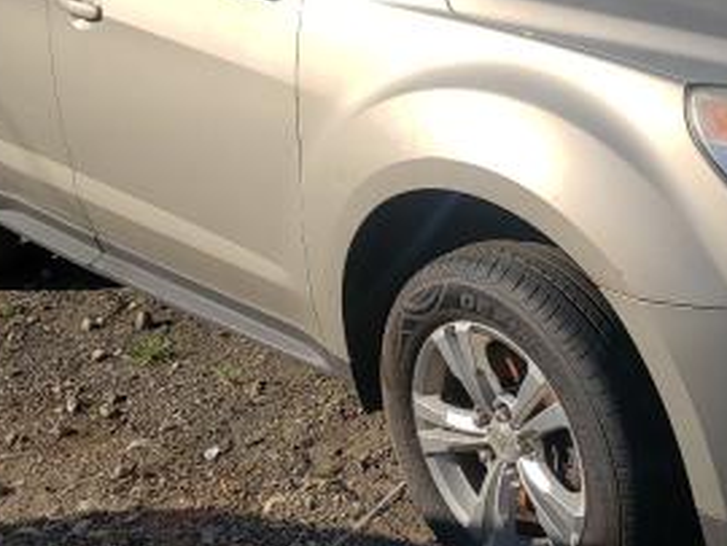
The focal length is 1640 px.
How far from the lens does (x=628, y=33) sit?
9.80 feet

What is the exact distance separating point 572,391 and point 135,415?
77.4 inches

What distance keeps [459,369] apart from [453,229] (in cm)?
29

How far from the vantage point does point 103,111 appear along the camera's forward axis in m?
4.28

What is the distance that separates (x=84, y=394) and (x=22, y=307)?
0.83 meters

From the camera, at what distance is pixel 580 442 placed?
3.01m

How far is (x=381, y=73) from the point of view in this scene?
11.0ft

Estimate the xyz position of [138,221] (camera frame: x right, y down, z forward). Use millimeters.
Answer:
(-577, -134, 4311)

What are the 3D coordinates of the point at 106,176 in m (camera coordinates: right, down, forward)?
(-0.67, -0.26, 4.39)

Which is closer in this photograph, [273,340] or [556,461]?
[556,461]

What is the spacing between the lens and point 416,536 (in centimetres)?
380

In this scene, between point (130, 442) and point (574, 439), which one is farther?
point (130, 442)

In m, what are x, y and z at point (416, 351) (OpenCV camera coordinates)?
(0.11, 0.16, 3.42)

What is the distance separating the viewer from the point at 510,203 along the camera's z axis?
303 centimetres

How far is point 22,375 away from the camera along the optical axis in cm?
505

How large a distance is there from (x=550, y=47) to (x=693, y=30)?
0.88 feet

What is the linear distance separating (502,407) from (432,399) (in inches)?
8.8

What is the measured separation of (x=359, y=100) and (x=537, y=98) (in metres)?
0.50

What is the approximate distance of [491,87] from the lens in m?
3.10

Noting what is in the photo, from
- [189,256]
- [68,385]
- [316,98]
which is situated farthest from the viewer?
[68,385]

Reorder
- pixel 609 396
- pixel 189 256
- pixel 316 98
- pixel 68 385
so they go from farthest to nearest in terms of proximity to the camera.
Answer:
pixel 68 385 → pixel 189 256 → pixel 316 98 → pixel 609 396

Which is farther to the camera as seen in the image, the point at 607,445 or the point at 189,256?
the point at 189,256

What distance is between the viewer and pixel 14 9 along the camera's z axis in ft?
15.2
